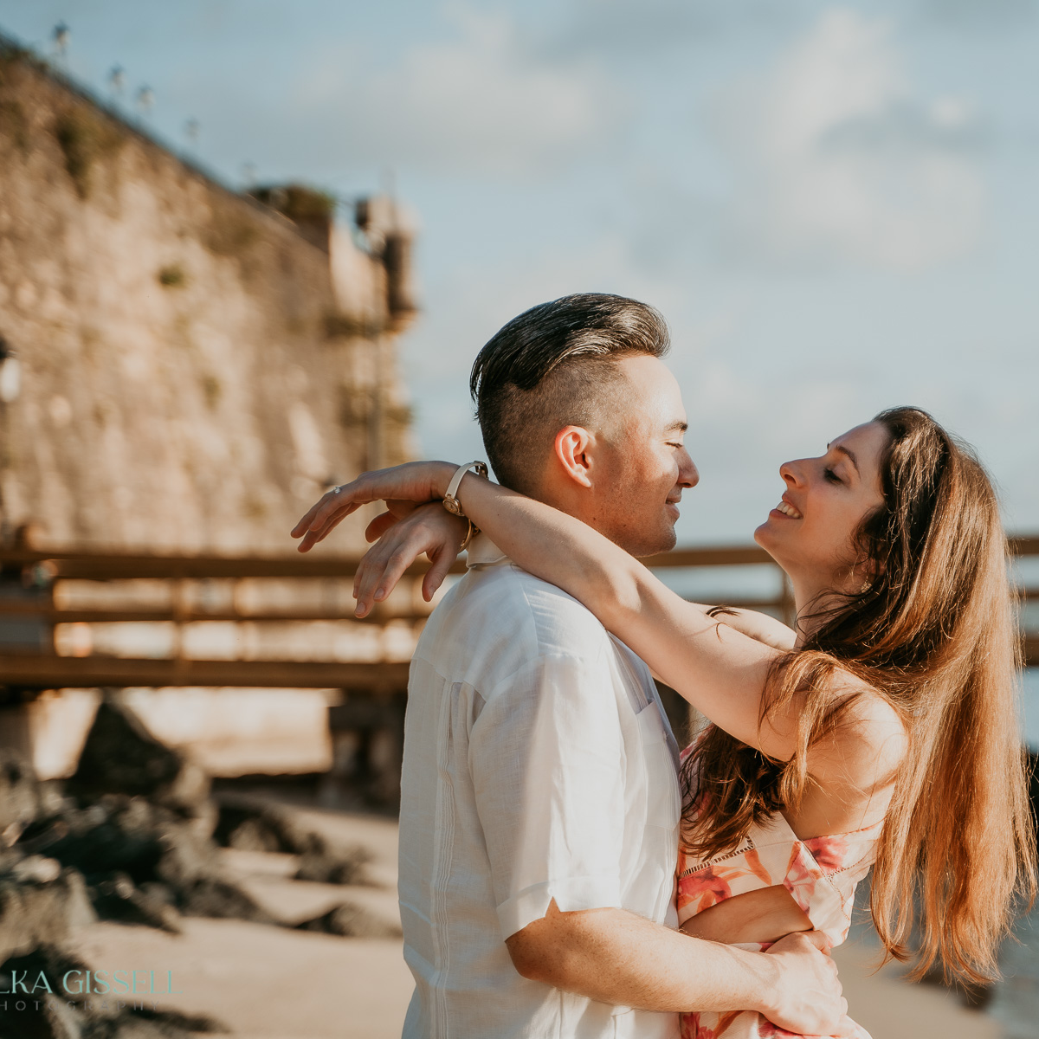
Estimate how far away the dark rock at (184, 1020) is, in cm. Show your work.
Edge pixels: (127, 1010), (228, 1029)
Actual size ≈ 35.2 cm
Apparent size = √((228 - 127)² + (1029 - 1010)²) = 103 px
Focal length ≈ 1280 px
Distance = focal length × actual size / apparent size = 1280 × 35.2 / 103 = 437.4 cm
